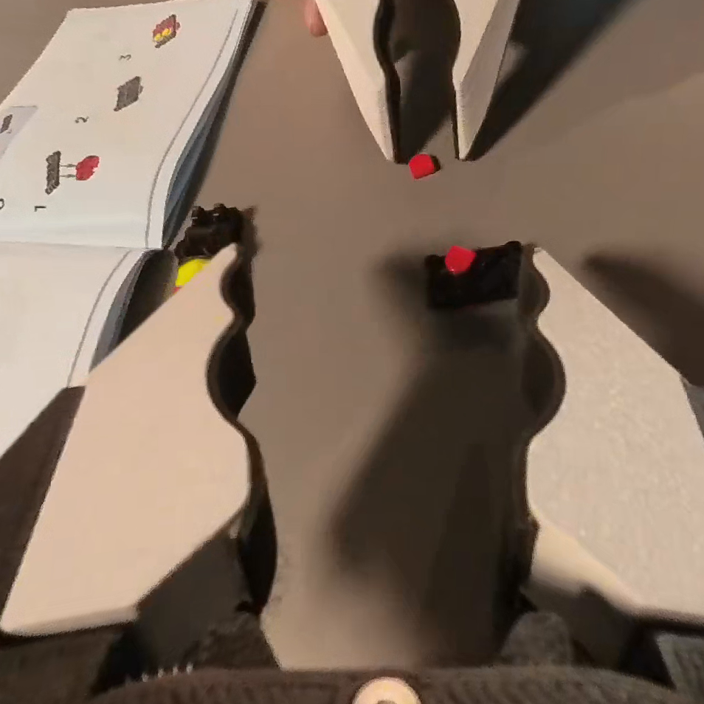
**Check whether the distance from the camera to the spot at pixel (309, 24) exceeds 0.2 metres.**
yes

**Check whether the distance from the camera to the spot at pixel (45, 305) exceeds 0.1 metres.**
yes

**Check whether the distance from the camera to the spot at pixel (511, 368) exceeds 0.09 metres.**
yes

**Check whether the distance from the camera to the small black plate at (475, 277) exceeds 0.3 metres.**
no

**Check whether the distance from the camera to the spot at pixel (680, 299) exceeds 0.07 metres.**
yes

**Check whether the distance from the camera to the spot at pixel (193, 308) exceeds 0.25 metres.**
no

